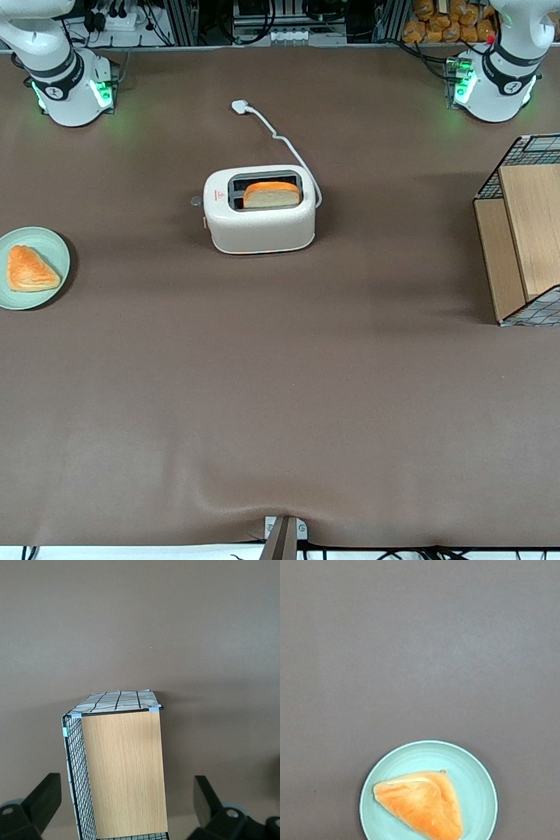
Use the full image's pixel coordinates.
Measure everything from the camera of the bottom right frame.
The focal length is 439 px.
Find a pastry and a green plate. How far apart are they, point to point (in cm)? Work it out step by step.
Pastry: at (422, 806), depth: about 61.5 cm
Green plate: at (477, 778), depth: about 64.0 cm
Gap across the image: about 9.1 cm
Depth gap = 64.0 - 61.5 = 2.5 cm
Straight-line distance = sqrt(gap across the image^2 + depth gap^2) = sqrt(9.1^2 + 2.5^2) = 9.4 cm
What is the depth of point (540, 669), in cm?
63.6
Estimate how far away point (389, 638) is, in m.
0.628
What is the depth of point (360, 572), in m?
0.618
